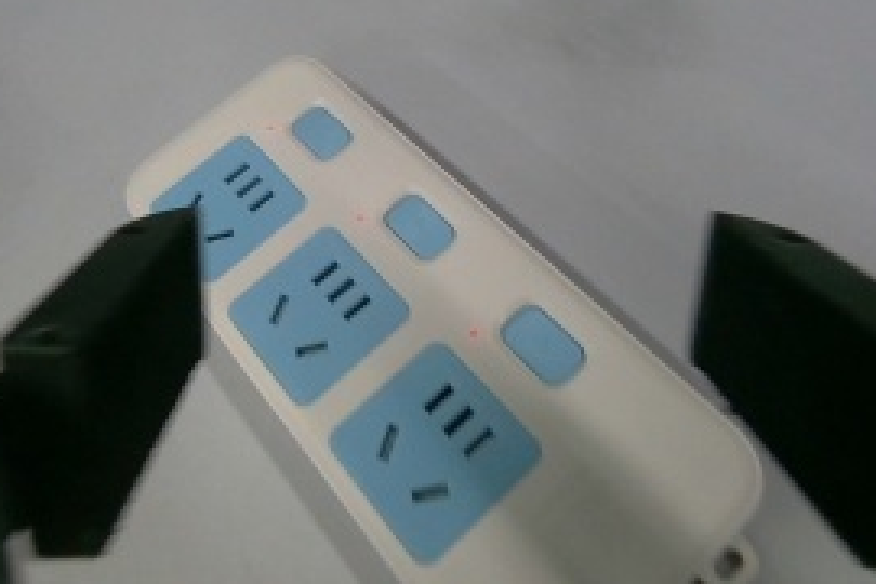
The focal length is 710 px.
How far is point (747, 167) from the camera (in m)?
0.197
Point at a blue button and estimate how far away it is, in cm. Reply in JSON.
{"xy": [540, 339], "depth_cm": 15.6}
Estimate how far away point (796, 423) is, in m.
0.077
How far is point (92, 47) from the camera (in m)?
0.281
